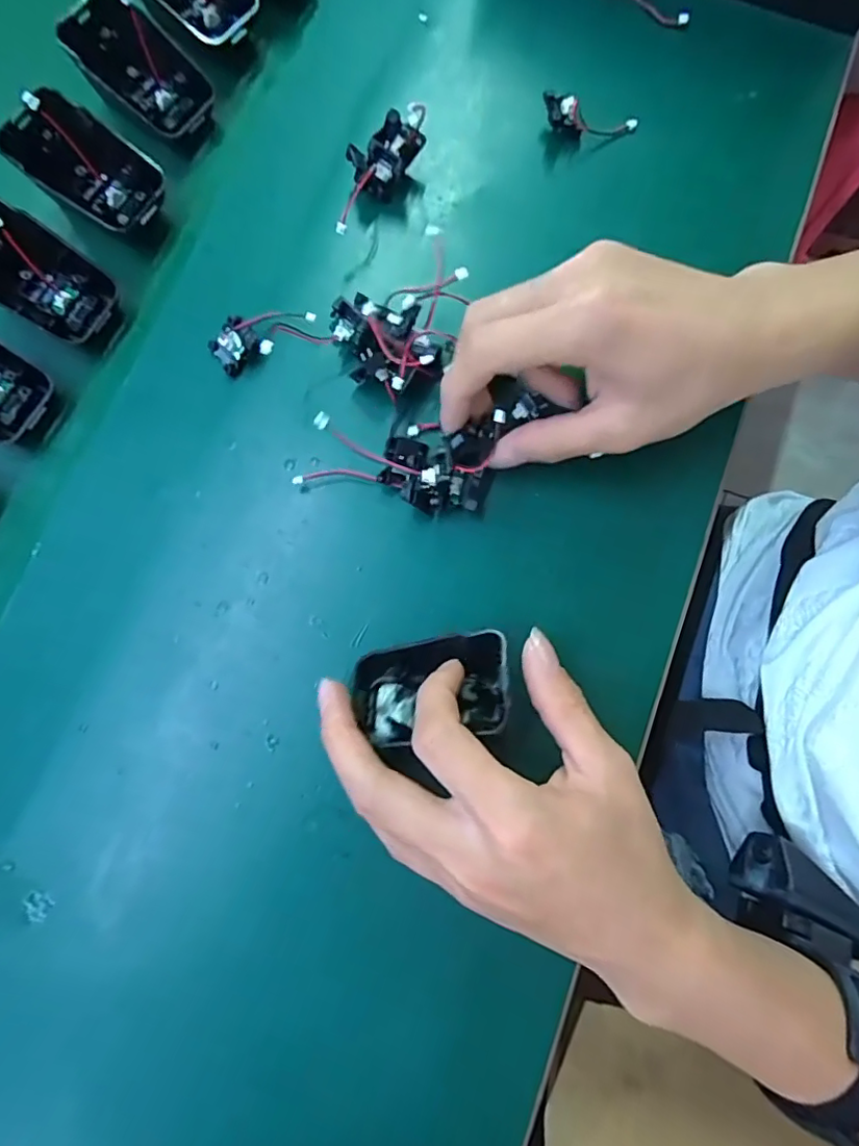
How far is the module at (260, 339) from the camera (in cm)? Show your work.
Endpoints: (212, 356), (314, 315)
True size ≈ 5.5 cm
Apparent size = √((314 - 212)² + (356 - 315)²) = 110 px
Focal length ≈ 580 px
Distance = focal length · true size / apparent size = 580 · 5.5 / 110 = 29.0 cm
